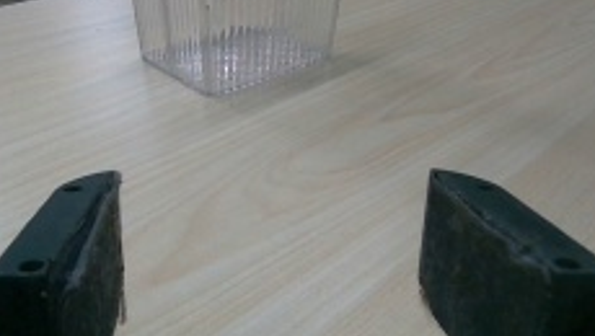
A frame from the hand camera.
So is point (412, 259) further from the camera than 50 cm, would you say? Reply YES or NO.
NO
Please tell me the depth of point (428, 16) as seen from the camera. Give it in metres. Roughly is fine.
About 0.45 m.
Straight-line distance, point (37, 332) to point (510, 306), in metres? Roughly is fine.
I get 0.06 m.
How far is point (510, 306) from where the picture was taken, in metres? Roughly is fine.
I'd say 0.08 m.
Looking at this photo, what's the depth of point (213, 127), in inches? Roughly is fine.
Approximately 11 in.
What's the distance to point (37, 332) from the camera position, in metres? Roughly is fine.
It's about 0.06 m away.
